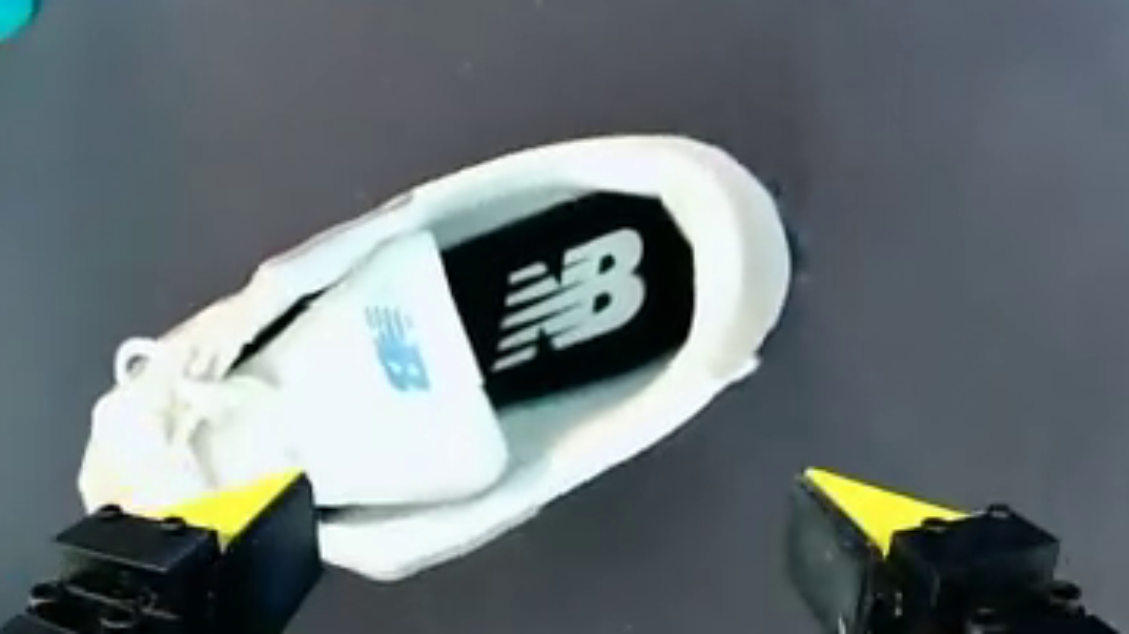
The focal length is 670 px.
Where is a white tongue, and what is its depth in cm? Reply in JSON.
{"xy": [383, 411], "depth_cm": 15.9}
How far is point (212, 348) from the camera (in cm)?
17.4
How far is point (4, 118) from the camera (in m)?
0.298
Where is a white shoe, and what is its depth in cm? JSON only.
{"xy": [521, 323], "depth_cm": 21.3}
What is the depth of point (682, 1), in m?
0.262
